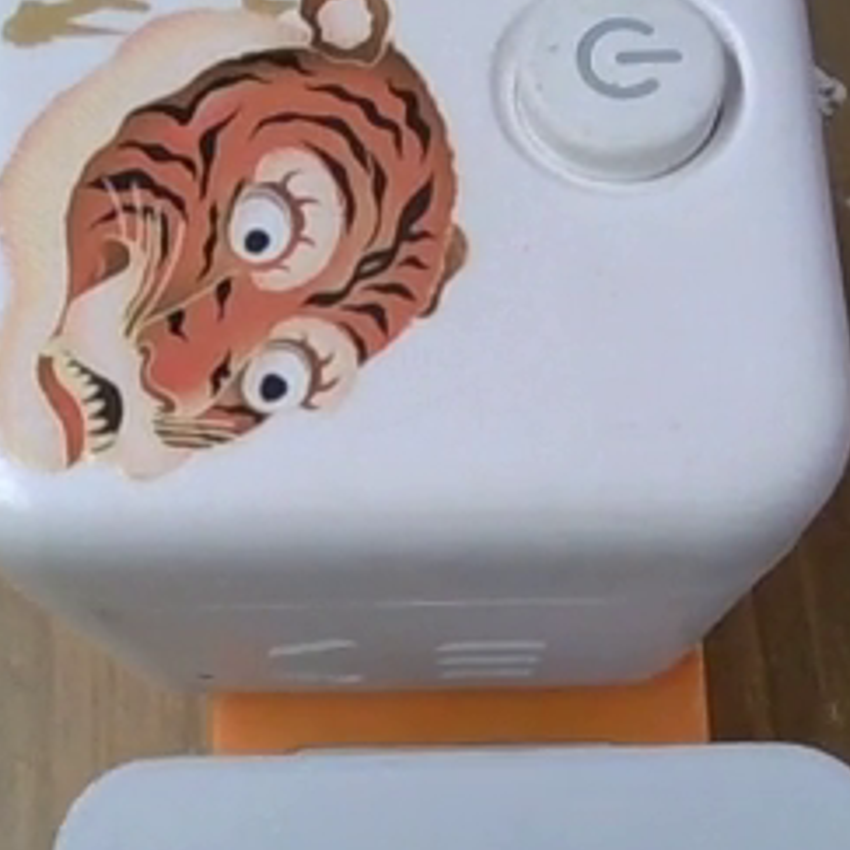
<question>Swinging the camera right or left: which one points it more away from the tiger-sticker gadget?
1: left
2: right</question>
<answer>2</answer>
<question>In a Ken Burns effect going from the power button near (613, 68) to the tiger-sticker gadget, does the view drift left or right?
1: left
2: right</question>
<answer>1</answer>
<question>Which image direction, right or left, takes a centred tool away from the power button near (613, 68)?
1: left
2: right</question>
<answer>1</answer>
<question>Which would you need a smaller bag to carry, the tiger-sticker gadget or the power button near (613, 68)?
1: the tiger-sticker gadget
2: the power button</question>
<answer>2</answer>
<question>Which item needs only a narrow doorway for the arm to carry it through, the tiger-sticker gadget or the power button near (613, 68)?
1: the tiger-sticker gadget
2: the power button</question>
<answer>2</answer>
